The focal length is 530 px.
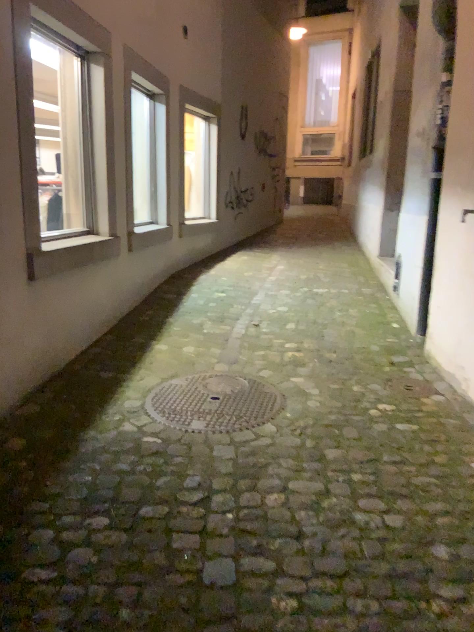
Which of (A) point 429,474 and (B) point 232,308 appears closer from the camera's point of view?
(A) point 429,474

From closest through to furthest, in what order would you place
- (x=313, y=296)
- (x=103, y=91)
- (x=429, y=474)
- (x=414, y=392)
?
1. (x=429, y=474)
2. (x=414, y=392)
3. (x=103, y=91)
4. (x=313, y=296)

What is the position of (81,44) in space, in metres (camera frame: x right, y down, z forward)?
(-0.91, -1.56, 3.09)

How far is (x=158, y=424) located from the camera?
2.41 metres

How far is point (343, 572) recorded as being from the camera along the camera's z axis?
5.08 ft

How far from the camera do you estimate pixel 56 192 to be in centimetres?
323

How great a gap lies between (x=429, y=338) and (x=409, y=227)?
37.7 inches

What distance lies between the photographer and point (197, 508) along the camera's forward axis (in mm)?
1822

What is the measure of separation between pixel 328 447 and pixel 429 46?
280 cm

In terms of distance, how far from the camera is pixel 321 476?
201 centimetres

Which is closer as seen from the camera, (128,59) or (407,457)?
(407,457)

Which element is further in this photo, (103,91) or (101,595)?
(103,91)

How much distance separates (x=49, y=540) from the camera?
168cm

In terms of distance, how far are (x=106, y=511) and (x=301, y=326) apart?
2.24 metres

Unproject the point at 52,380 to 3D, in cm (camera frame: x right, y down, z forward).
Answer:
(-100, 38, 284)

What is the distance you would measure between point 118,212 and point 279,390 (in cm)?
177

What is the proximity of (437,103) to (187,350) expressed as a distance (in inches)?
83.8

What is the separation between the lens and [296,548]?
1641 mm

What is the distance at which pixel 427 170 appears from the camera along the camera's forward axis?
3.33 metres

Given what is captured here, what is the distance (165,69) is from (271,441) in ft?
11.7

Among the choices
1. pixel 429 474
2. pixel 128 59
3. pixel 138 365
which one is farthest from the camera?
pixel 128 59

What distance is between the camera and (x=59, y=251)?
9.50ft

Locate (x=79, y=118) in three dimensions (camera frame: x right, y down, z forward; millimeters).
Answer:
(-1046, -1270, 3500)
